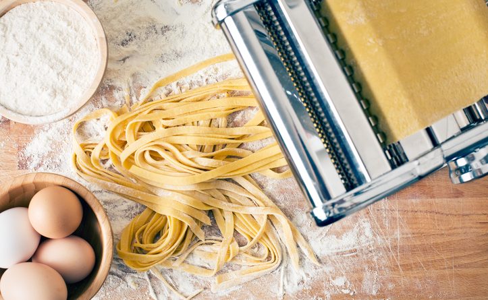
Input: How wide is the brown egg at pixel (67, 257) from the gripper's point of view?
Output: 40 millimeters
